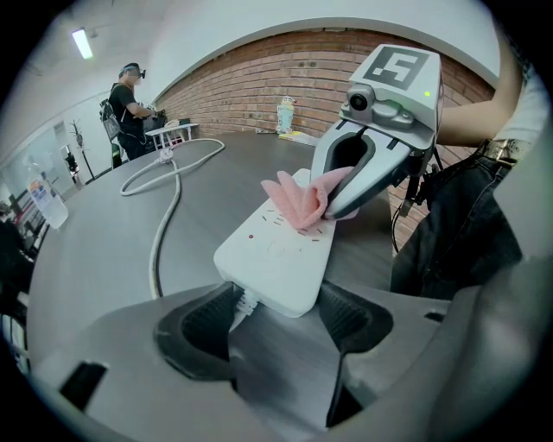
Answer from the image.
(1) does the pink cloth at 298,201 sit closer to the lens than the white power strip at 277,255 does
Reply YES or NO.
Solution: NO
(2) Work out how far the spot at 219,128 is from the camera's viewpoint.
Solution: around 1.149 m
(3) From the camera, how far is the spot at 166,160?
Solution: around 0.285 m
